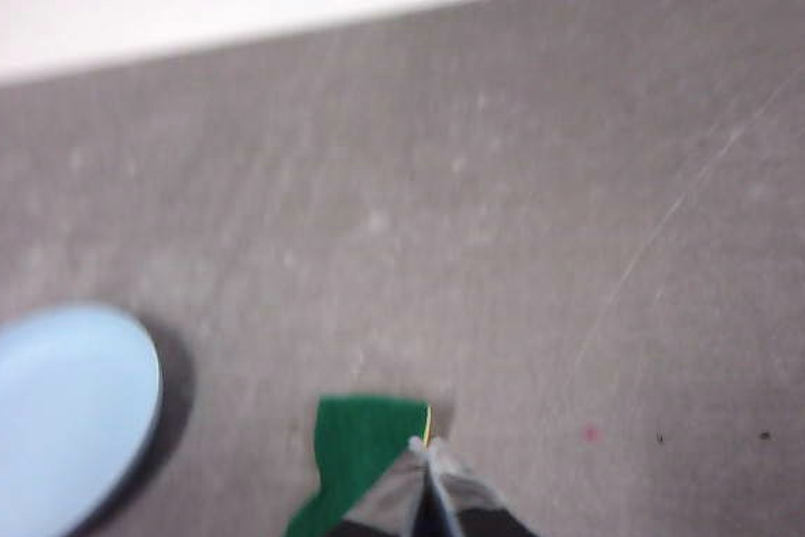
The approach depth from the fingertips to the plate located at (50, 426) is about 0.278 metres.
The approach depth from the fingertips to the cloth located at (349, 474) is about 0.180 metres.
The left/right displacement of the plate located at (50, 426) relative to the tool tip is 0.262 metres left.
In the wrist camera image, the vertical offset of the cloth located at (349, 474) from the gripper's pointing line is 0.122 metres down.
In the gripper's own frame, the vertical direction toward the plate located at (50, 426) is down.
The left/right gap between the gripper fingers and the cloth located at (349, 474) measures 0.042 metres left.
